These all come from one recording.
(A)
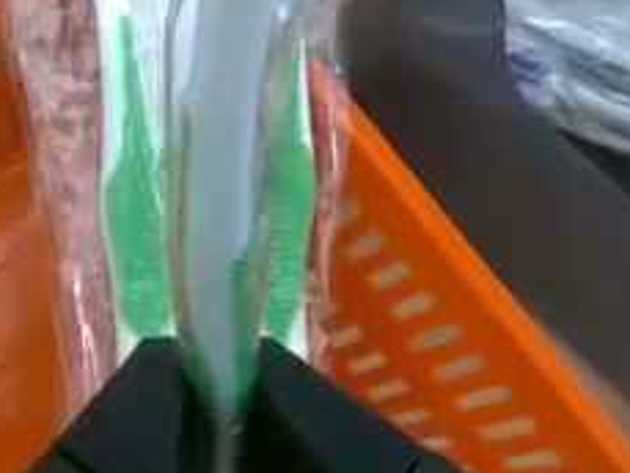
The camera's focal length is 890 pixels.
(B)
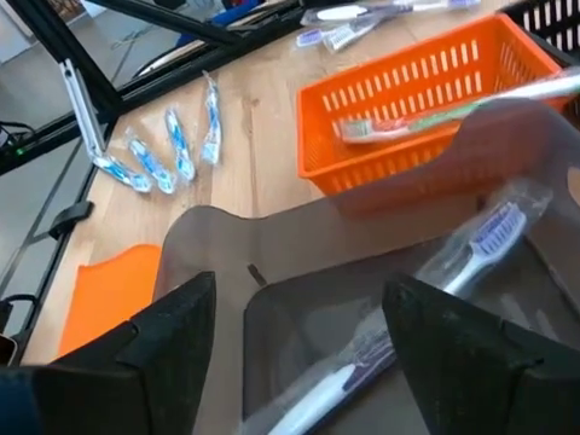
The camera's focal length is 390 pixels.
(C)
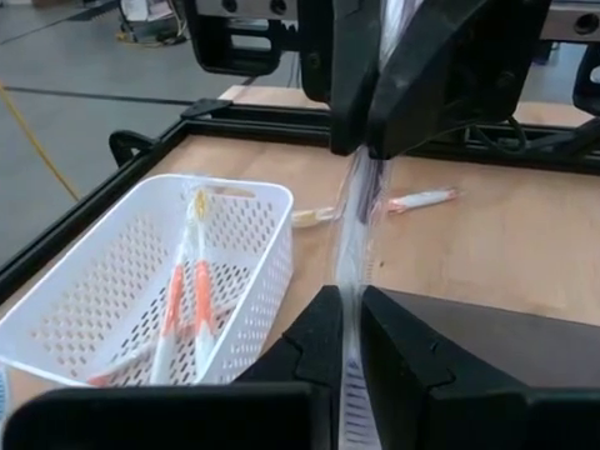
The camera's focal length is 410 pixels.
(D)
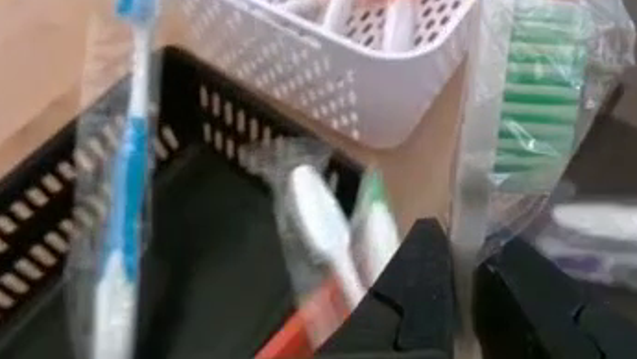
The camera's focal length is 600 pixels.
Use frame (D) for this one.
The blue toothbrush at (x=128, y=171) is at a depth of 232 millimeters.
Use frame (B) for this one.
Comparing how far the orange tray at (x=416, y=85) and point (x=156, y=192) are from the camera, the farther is point (x=156, y=192).
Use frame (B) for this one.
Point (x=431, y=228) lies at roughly 240 millimeters from the camera.
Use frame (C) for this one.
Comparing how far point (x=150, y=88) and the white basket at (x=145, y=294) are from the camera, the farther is point (x=150, y=88).
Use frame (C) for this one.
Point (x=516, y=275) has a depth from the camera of 340 millimeters.
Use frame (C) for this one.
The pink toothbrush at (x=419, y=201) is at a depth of 420 millimeters.
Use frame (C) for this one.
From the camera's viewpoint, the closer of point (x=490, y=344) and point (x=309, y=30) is point (x=309, y=30).
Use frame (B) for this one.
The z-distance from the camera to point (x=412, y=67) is 302 millimeters.
